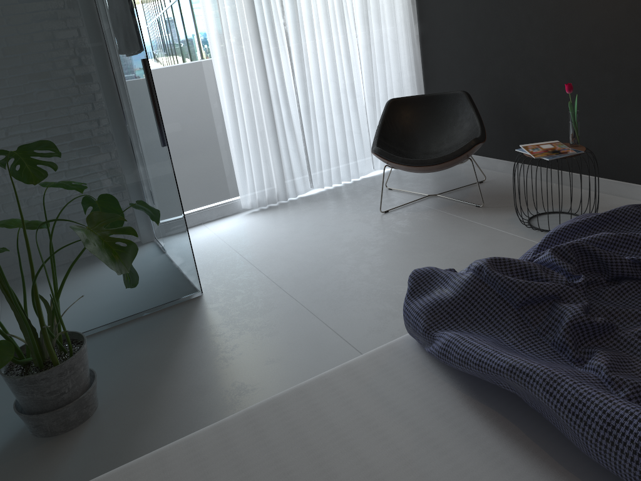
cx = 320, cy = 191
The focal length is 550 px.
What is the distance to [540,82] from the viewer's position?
12.3ft

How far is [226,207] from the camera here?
427 centimetres

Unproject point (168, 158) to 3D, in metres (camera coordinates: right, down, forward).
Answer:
(-0.77, -0.17, 2.79)

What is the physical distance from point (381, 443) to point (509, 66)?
3.36 m

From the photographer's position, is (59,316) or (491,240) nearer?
(59,316)

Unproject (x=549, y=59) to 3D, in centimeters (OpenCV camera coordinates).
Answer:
(151, -87, 365)

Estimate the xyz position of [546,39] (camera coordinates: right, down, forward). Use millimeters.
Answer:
(1481, -997, 3628)

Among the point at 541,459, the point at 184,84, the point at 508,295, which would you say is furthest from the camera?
the point at 184,84

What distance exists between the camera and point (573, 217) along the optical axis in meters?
3.26

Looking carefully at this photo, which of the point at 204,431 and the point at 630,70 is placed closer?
the point at 204,431

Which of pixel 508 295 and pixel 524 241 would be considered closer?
pixel 508 295

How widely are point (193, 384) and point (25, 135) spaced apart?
1333 millimetres

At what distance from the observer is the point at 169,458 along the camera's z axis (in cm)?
122

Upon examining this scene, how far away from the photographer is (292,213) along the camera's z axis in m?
4.12

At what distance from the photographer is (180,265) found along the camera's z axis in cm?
293

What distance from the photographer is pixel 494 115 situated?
4220 mm

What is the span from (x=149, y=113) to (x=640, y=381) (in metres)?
2.31

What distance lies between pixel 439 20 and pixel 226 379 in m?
3.37

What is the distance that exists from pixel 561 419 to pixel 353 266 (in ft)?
6.86

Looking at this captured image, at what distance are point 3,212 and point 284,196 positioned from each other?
2.22m

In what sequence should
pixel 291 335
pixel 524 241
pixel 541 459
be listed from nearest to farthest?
pixel 541 459, pixel 291 335, pixel 524 241

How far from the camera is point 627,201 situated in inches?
132

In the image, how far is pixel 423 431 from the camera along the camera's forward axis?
1.19 m
